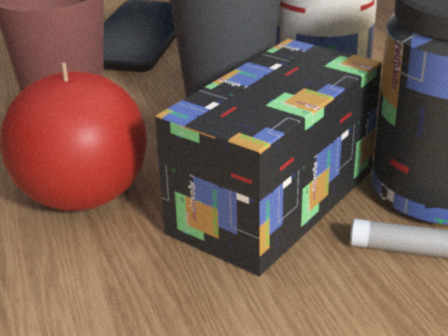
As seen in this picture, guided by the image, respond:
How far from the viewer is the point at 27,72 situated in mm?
488

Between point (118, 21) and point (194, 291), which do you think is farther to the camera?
point (118, 21)

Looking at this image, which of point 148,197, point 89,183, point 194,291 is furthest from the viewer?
point 148,197

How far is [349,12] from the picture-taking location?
0.505m

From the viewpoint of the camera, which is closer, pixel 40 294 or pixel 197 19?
pixel 40 294

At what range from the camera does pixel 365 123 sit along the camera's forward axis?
17.03 inches

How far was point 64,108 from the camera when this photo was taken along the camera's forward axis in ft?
1.288

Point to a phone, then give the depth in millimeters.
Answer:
(137,36), 651 millimeters

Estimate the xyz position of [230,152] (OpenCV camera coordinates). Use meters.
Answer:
(0.003, -0.008, 0.352)

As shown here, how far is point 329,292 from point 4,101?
315 mm

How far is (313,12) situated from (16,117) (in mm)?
218

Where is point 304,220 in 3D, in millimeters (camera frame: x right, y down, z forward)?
(44, 29, 403)

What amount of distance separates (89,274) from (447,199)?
194mm

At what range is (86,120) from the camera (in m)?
0.392

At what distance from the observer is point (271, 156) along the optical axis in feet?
1.153

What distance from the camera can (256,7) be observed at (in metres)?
0.451

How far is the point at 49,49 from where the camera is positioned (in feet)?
1.555

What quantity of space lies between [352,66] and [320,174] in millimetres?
66
